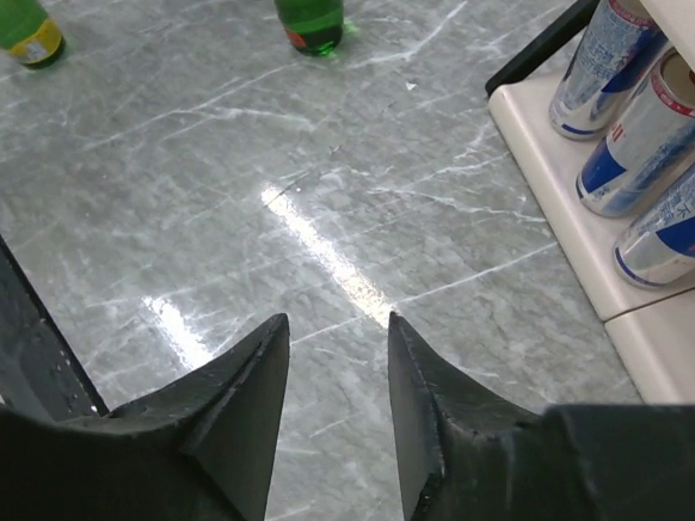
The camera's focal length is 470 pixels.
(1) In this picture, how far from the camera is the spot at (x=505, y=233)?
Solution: The depth is 16.4 inches.
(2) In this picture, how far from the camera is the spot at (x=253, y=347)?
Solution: The depth is 4.5 inches.
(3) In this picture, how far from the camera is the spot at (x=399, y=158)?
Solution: The depth is 17.9 inches.
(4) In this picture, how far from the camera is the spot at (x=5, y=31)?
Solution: The depth is 19.7 inches.
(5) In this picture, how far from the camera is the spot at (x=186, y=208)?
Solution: The depth is 18.3 inches.
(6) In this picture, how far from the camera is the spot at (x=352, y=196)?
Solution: The depth is 17.6 inches.
